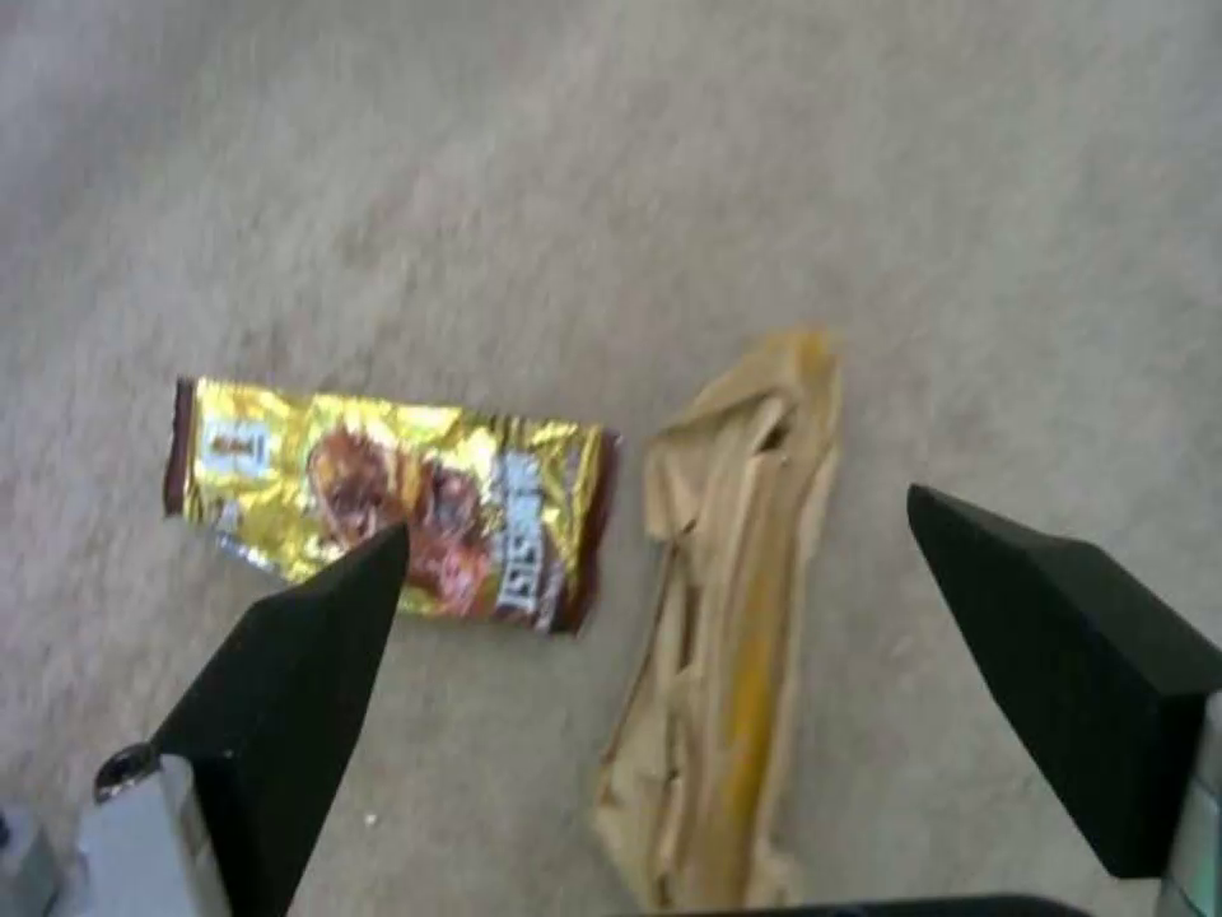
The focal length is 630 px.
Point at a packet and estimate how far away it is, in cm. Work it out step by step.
Position in the image: (294, 475)
Edges: (166, 473), (601, 533)
Size in pixels = sqrt((601 - 166)^2 + (533 - 473)^2) = 439 px
Actual size: about 20.7 cm
Distance from the camera = focal length * actual size / size in pixels = 630 * 20.7 / 439 = 29.7 cm
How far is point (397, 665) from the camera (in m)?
0.27
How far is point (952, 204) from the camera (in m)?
0.31
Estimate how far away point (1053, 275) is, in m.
0.29
